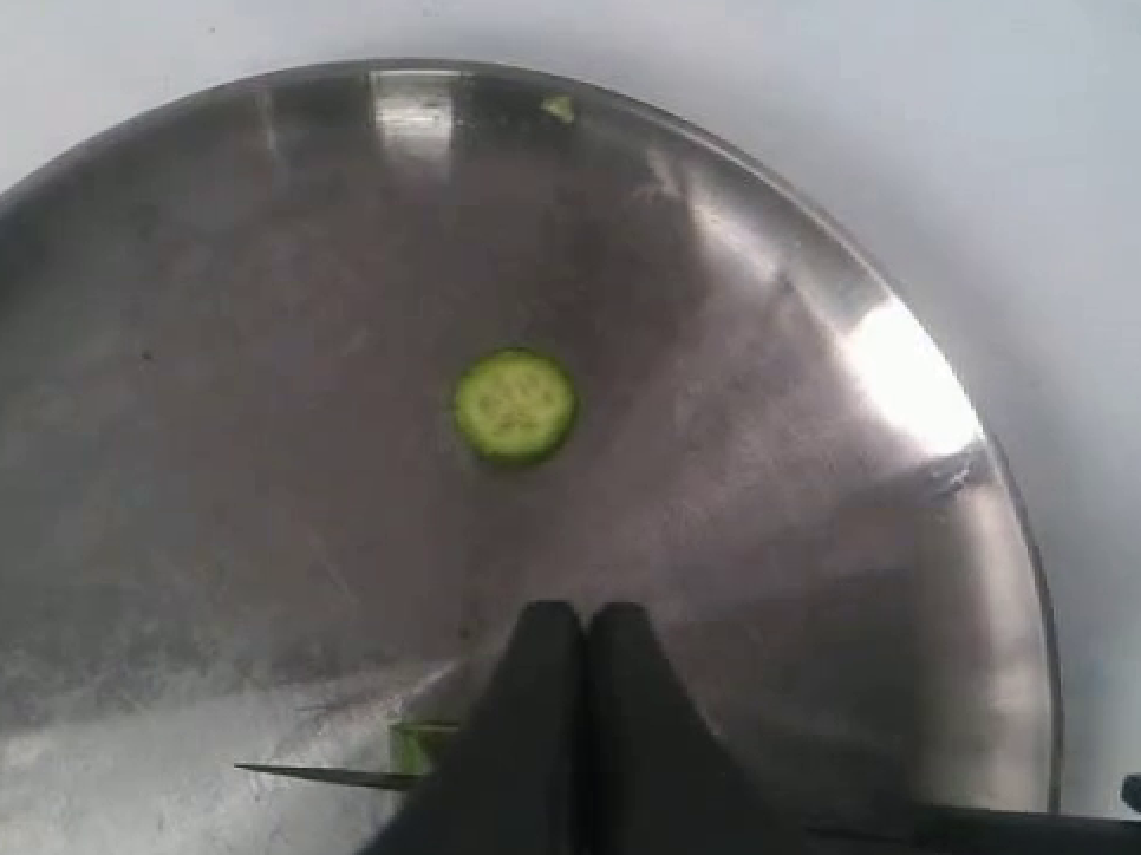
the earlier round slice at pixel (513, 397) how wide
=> Something like 1.1 inches.
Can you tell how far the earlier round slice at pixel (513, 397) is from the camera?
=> Roughly 10.1 inches.
